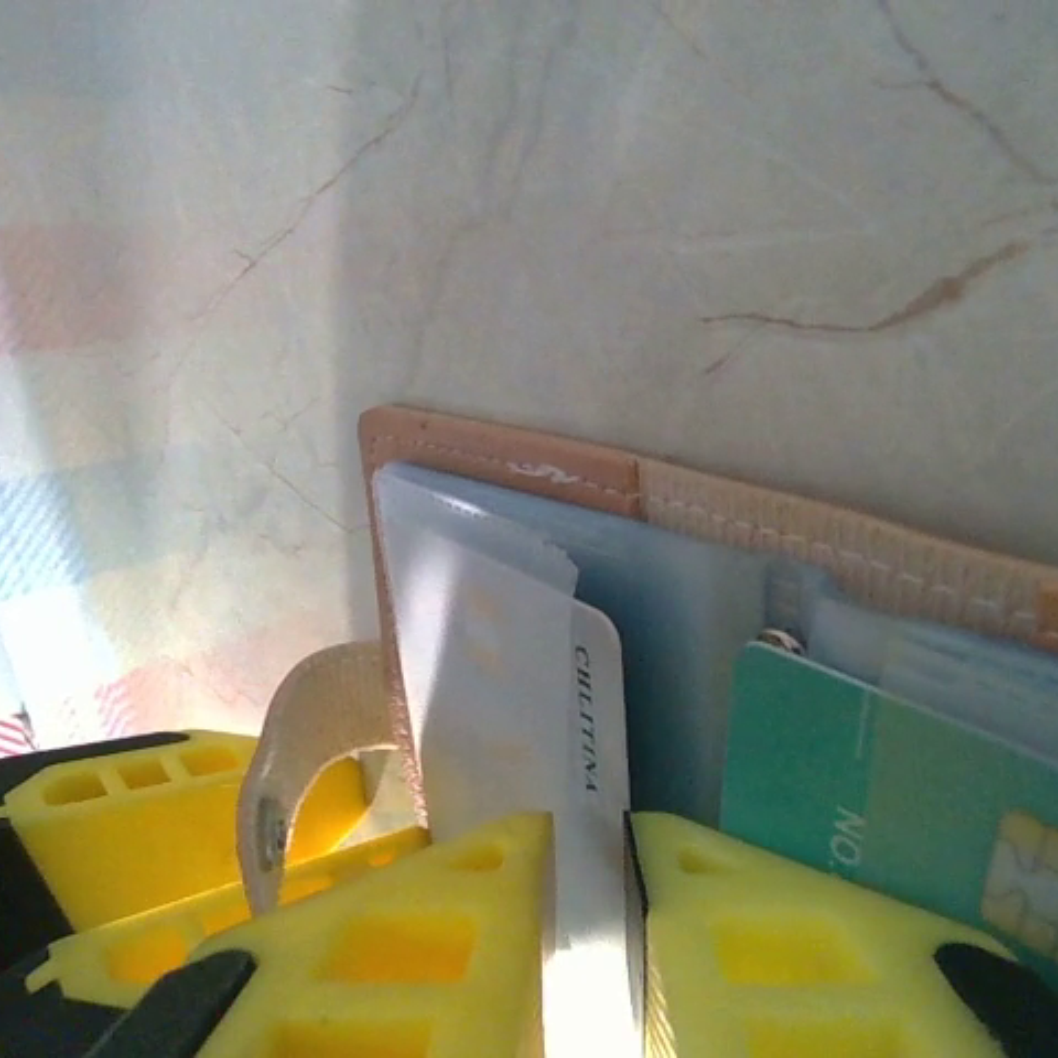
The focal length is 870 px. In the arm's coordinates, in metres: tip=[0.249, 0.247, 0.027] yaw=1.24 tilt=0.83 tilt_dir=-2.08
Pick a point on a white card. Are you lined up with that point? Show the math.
White card: pixel (532, 660)
Going straight down, the gripper lands at: (658, 814)
Error right in the image ~ -0.018 m
Error up in the image ~ 0.015 m
Image right, in the arm's axes = (cos(yaw), sin(yaw)) = (cos(1.24), sin(1.24)) = (0.325, 0.946)
Image up, in the arm's axes = (-sin(yaw), cos(yaw)) = (-0.946, 0.325)
Move = error right * image right + error up * image up = -0.018 * (0.325, 0.946) + 0.015 * (-0.946, 0.325) = (-0.020, -0.012) m
Target = tip + move = (0.249, 0.247) + (-0.020, -0.012) = (0.229, 0.235) m
Distance to move = sqrt((-0.020)**2 + (-0.012)**2) = 0.023 m
Lined up (within 0.02 m)? 0.023 >= 0.02, so no
